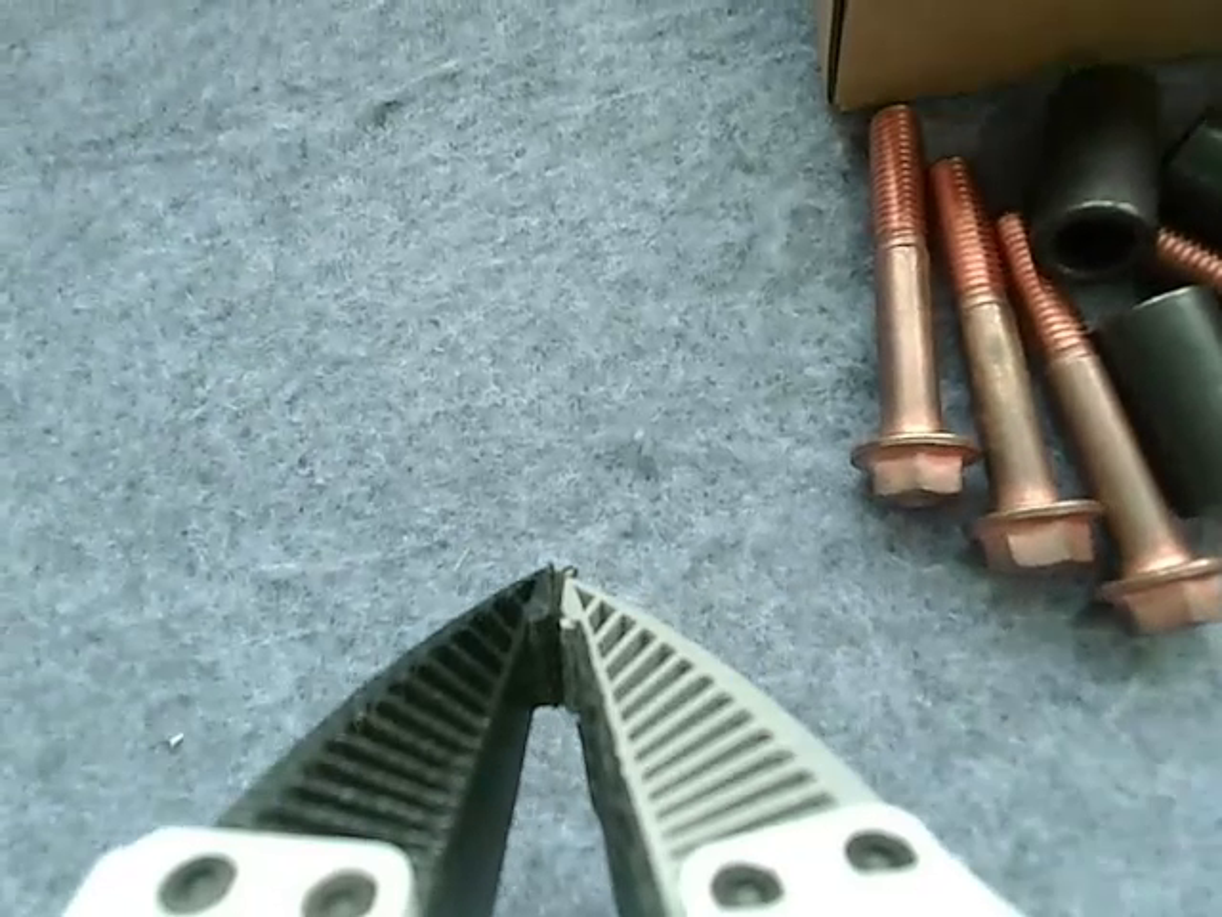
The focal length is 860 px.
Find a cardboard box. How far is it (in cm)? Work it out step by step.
Position in the image: (888, 48)
Edge pixels: (821, 54), (1196, 54)
Size in pixels = 1196 - 821 = 375 px
Actual size ≈ 6.8 cm
Distance = focal length · actual size / size in pixels = 860 · 6.8 / 375 = 15.6 cm
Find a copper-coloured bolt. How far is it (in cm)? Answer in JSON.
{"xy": [1169, 587], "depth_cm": 12.8}
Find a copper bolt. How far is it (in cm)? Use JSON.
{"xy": [1180, 256], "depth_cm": 14.4}
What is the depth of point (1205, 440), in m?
0.132
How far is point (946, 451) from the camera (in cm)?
14.0
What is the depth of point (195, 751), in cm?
17.0
